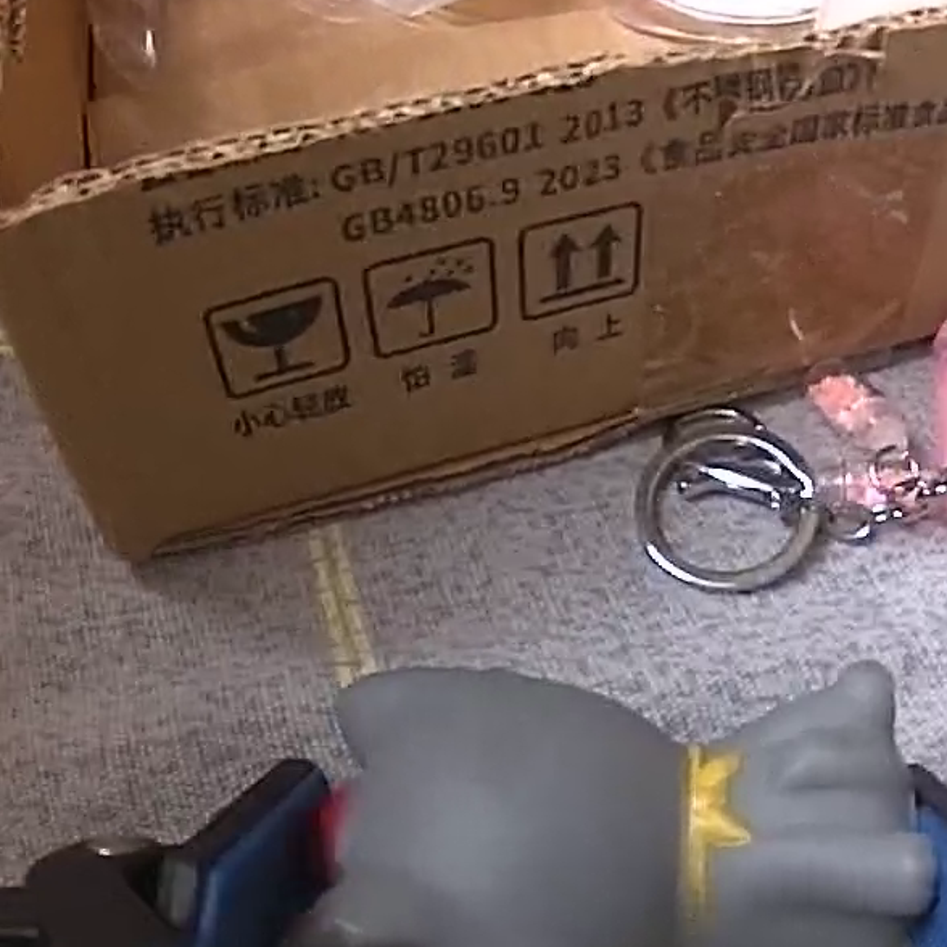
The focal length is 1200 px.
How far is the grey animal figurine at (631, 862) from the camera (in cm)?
12.5
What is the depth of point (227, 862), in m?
0.108
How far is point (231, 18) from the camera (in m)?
0.296
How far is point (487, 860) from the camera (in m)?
0.116
